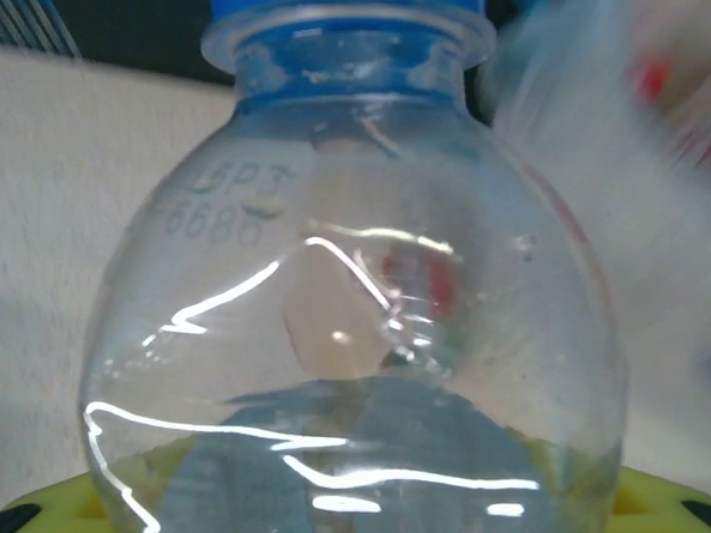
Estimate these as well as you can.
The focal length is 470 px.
Q1. Quick check: how far is pixel (8, 137) from pixel (52, 459) (cm)? Round it. Digits only.
A1. 36

Q2. Quick check: how far is pixel (122, 92) from pixel (112, 262) (cm)? Round it. Digits only.
A2. 23

Q3. Quick check: how far is pixel (107, 253) from pixel (56, 308) (cm)? Round it. Digits only.
A3. 7

Q4. For pixel (122, 92) and pixel (56, 308), which is farther from the camera?
A4. pixel (122, 92)

